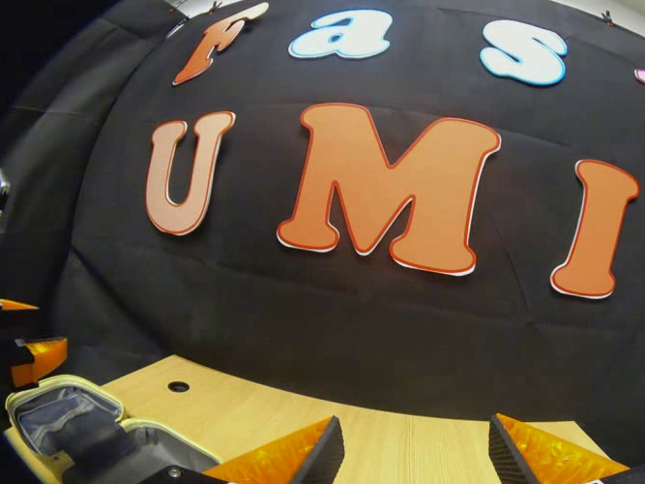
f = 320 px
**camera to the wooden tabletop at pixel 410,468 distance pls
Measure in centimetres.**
Its depth is about 38.3 cm.

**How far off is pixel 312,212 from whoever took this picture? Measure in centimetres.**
The depth is 55.2 cm.

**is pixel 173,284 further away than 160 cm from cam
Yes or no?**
no

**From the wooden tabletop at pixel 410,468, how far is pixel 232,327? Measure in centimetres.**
approx 47.2 cm

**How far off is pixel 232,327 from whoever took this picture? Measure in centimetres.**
Approximately 63.6 cm.

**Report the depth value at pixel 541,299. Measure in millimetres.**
The camera is 445 mm from pixel 541,299.

